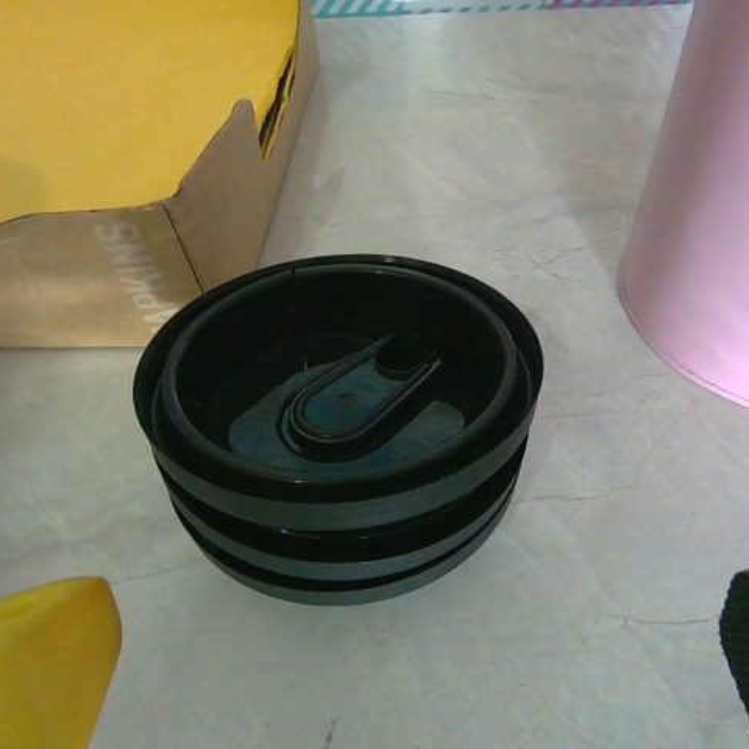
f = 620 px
> Which direction along each gripper axis, and how far, to get the fingertips on the brown cardboard carrier at (81, 276)?
Left 0.101 metres / up 0.019 metres / forward 0.108 metres.
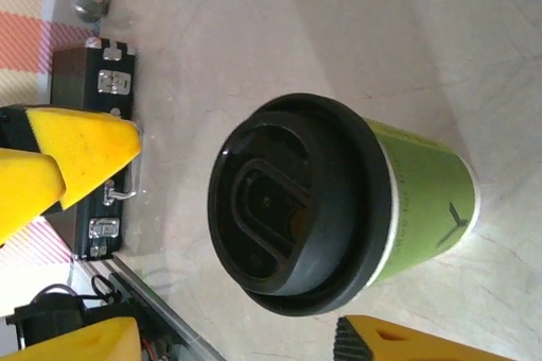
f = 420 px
> Which direction along each gripper axis, and how far, to get the fingertips on the black lid at (301, 196)?
Right 0.022 metres / up 0.005 metres / forward 0.058 metres.
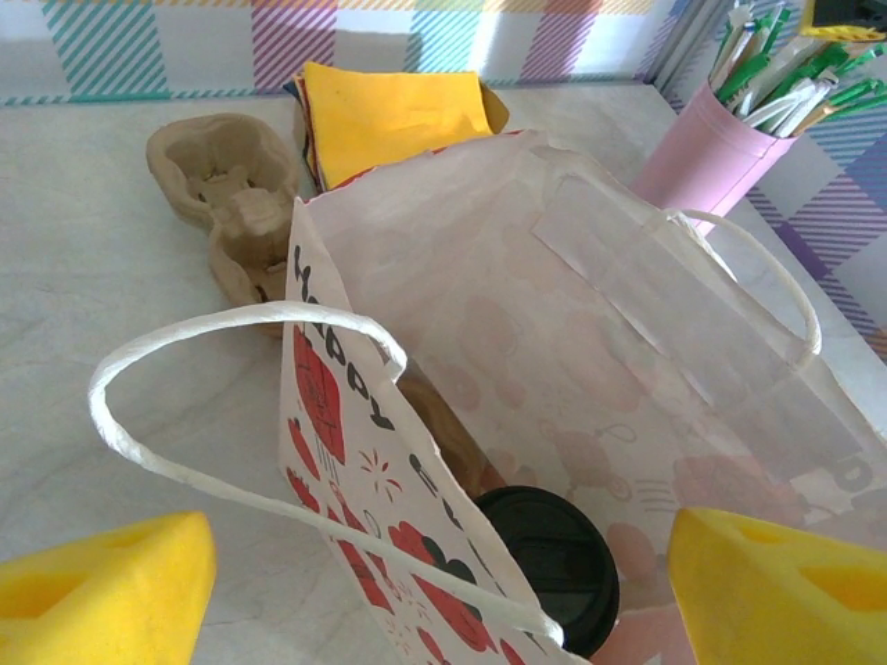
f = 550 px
> Which direction along each gripper axis, and how far, to get the fingertips on the black lid at (561, 554)?
Right 0.062 metres / down 0.145 metres / forward 0.126 metres.
